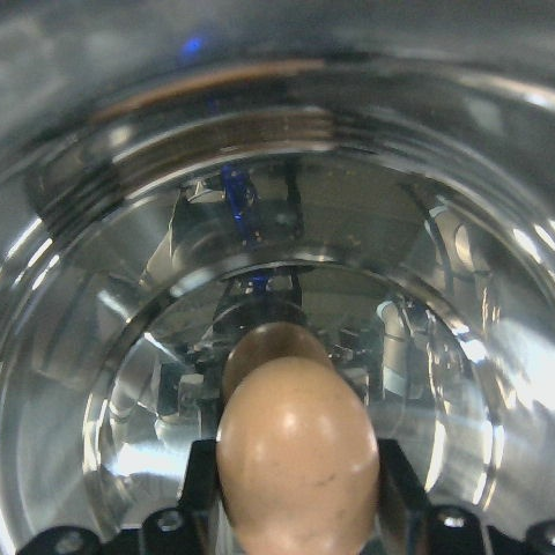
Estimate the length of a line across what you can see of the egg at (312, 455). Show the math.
True size ≈ 4.1 cm
Opposite edges: (216, 455), (377, 455)
Apparent size = 377 − 216 = 161 px
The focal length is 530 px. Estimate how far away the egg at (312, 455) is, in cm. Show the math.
Depth = focal length × true size / apparent size = 530 × 4.1 / 161 = 13.5 cm
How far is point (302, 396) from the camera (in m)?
0.13
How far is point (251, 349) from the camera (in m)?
0.17
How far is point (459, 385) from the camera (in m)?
0.19
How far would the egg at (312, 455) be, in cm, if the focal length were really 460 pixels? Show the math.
Depth = focal length × true size / apparent size = 460 × 4.1 / 161 = 11.7 cm
